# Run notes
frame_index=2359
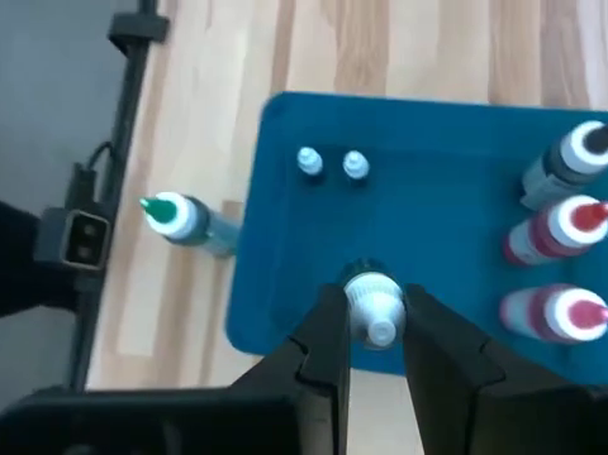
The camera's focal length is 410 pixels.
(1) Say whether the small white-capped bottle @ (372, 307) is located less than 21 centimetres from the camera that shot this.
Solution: Yes
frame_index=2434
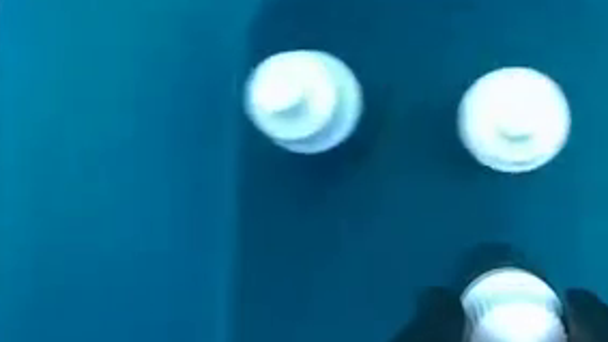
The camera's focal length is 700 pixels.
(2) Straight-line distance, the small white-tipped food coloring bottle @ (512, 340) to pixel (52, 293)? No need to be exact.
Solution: 7 centimetres
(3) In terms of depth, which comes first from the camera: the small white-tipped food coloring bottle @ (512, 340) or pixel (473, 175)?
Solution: The small white-tipped food coloring bottle @ (512, 340)
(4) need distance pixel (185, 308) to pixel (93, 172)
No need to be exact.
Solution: 4 centimetres
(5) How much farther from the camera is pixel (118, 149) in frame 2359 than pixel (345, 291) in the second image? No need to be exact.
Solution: 24 centimetres
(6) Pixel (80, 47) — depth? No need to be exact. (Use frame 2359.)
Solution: 152 centimetres
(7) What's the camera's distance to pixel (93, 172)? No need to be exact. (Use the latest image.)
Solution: 12 centimetres
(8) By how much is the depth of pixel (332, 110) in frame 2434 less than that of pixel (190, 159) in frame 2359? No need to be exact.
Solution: 27 centimetres
